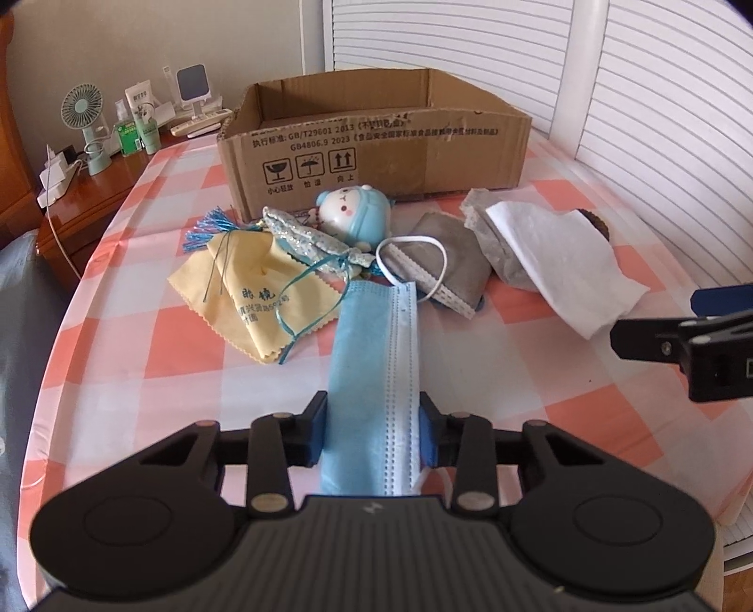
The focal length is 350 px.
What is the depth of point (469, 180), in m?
0.281
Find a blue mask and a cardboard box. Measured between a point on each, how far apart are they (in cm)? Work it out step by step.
Blue mask: pixel (373, 358), depth ≈ 15.7 cm
Cardboard box: pixel (376, 150), depth ≈ 24.4 cm
Difference across the image ≈ 14.3 cm
Depth difference = 24.4 - 15.7 = 8.7 cm
Total distance = √(difference across the image² + depth difference²) = √(14.3² + 8.7²) = 16.7 cm
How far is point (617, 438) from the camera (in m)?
0.146
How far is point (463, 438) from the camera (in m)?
0.087
